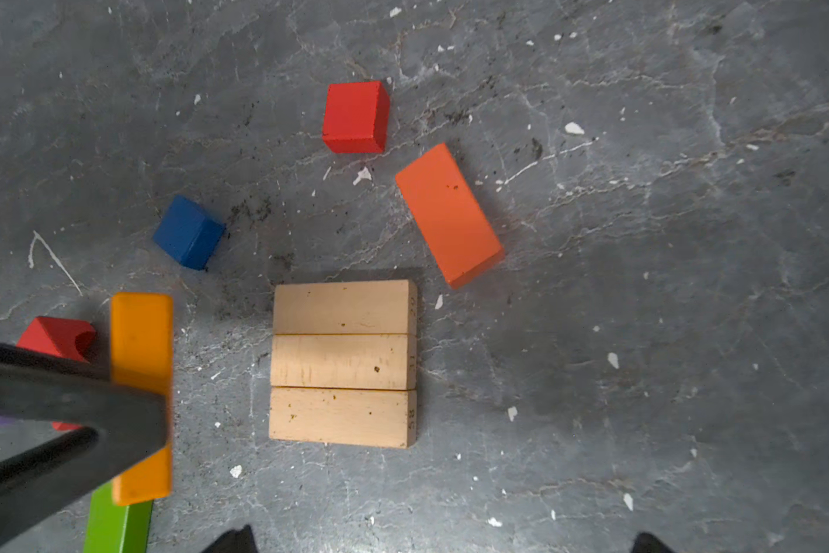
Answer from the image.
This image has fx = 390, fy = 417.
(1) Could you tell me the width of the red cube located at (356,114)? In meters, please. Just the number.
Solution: 0.033
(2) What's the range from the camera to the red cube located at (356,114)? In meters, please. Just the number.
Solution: 0.204
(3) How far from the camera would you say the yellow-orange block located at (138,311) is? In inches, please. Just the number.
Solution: 4.5
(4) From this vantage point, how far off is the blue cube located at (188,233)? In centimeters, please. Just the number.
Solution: 22.4
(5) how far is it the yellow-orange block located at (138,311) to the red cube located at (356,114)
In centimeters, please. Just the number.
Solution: 14.0
